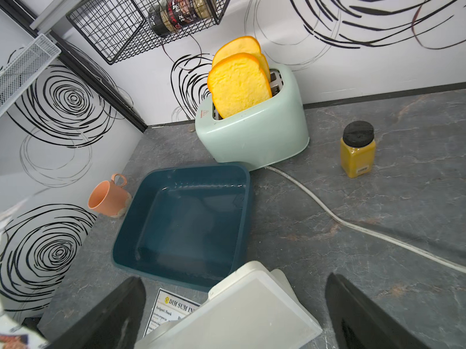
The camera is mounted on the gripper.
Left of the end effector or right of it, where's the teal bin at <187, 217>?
left
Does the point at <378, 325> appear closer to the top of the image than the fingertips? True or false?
False
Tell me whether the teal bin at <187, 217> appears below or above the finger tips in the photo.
Above
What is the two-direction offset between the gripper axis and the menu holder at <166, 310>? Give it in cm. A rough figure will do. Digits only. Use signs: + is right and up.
-15, -35
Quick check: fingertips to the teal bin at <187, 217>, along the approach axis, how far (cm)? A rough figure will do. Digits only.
35
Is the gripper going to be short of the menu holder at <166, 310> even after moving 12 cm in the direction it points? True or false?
True
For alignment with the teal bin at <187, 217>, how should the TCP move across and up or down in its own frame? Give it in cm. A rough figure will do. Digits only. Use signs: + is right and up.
-13, -24
